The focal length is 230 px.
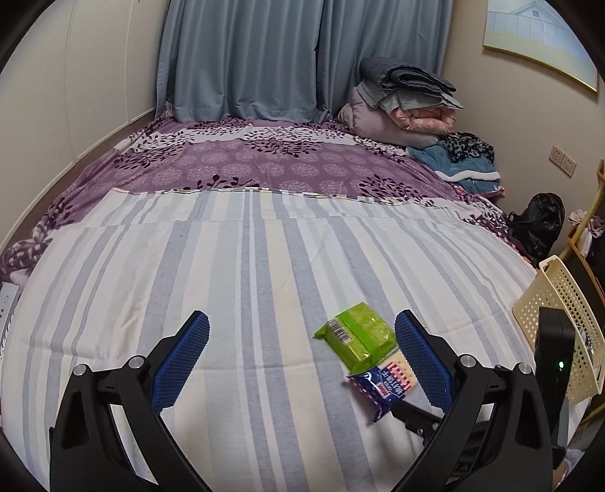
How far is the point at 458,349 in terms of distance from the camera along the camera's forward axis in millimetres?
230

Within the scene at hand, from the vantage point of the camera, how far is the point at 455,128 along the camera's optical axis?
3.704 ft

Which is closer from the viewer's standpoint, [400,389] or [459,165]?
[400,389]

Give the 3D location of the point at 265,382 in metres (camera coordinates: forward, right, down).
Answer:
(0.194, -0.033, 0.127)

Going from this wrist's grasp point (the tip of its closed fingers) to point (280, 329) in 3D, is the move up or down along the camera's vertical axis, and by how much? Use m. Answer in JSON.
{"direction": "down", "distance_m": 0.054}

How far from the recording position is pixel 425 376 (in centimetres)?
7.3

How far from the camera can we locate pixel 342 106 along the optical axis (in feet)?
4.33

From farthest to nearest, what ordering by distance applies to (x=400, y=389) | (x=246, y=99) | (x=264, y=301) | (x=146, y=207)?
(x=246, y=99) > (x=146, y=207) > (x=264, y=301) > (x=400, y=389)

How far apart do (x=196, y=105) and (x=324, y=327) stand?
134.1cm

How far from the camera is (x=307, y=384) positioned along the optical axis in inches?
7.77

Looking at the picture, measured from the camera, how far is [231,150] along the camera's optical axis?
0.80 metres

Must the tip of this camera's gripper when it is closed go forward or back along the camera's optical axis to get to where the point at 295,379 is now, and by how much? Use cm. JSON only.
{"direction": "forward", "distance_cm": 7.0}

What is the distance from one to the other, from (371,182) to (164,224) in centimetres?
66.4

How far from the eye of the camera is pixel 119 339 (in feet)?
0.62

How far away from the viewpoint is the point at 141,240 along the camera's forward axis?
0.32 meters

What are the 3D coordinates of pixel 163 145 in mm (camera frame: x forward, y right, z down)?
(796, -580, -435)

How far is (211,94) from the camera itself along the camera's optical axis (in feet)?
3.34

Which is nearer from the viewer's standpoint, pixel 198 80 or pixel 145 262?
pixel 145 262

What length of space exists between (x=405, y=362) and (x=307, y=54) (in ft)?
4.62

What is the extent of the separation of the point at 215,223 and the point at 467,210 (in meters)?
0.93

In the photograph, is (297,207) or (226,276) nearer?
(226,276)

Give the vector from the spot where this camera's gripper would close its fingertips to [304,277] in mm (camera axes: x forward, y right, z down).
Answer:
(175, 6, 4)

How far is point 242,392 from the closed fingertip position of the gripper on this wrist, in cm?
12.4

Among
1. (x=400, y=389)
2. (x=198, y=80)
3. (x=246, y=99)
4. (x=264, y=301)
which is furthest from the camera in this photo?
(x=246, y=99)

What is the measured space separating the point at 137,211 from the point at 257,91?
1068 millimetres

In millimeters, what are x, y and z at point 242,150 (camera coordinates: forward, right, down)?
(805, -214, -367)

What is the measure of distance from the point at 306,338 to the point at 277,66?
135.7cm
